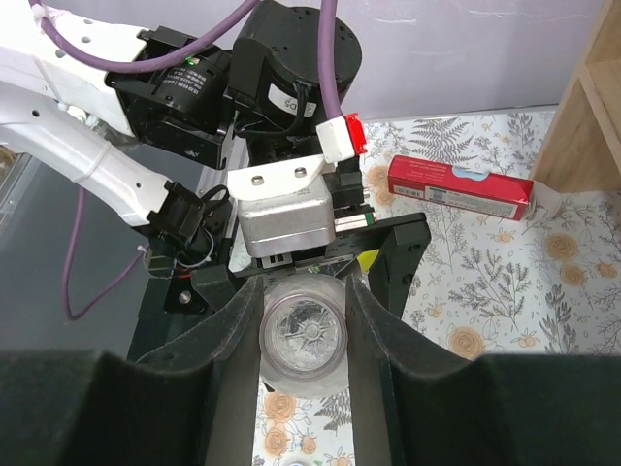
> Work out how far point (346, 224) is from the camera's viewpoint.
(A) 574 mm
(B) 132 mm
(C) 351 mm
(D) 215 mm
(D)
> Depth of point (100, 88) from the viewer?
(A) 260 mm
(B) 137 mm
(A)
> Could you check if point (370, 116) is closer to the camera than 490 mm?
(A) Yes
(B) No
(B)
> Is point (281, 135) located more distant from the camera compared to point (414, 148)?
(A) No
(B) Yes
(A)
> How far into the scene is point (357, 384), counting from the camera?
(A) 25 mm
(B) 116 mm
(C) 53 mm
(B)
